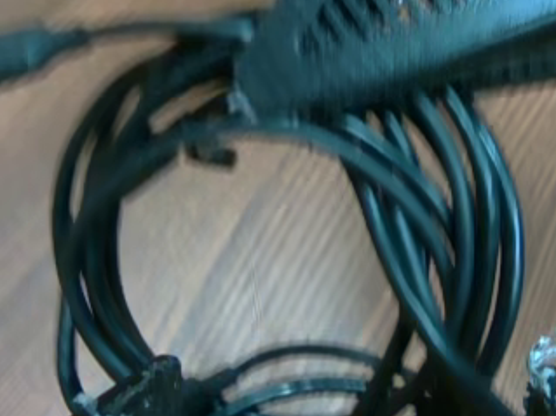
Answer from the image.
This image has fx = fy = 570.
Camera distance of the point at (122, 230), in centimeters? Tell me briefly.
=> The depth is 42.1 centimeters.
What's the depth to the point at (467, 25), in centimeters? Tell me briefly.
=> The point at (467, 25) sits about 9.5 centimeters away.
How far away from the viewer does the point at (185, 131) sit, in centimeters? Tell me briefly.
=> About 12.9 centimeters from the camera.
